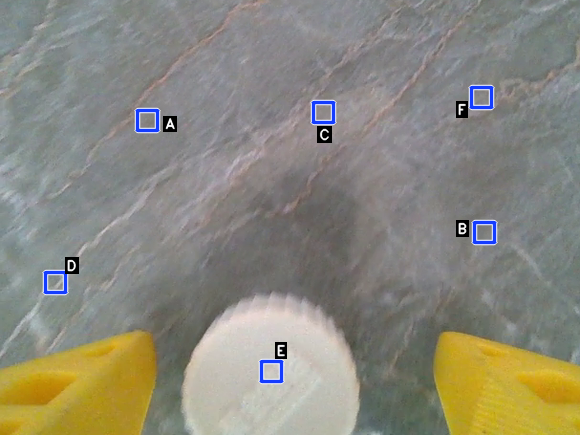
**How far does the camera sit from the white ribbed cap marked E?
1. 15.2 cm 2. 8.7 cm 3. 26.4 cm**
2.

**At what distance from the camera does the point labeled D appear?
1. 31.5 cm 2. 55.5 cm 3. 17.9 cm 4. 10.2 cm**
4.

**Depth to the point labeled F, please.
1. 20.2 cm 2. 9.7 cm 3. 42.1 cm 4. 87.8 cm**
2.

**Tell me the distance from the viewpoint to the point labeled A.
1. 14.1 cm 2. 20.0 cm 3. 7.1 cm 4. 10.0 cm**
4.

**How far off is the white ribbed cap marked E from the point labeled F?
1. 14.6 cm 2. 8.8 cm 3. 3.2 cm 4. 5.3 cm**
2.

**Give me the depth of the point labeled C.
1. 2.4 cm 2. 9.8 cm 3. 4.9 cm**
2.

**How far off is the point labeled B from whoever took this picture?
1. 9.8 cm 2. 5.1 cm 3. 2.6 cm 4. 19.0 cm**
1.

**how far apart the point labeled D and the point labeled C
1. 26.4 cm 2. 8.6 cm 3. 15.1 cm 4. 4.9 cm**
2.

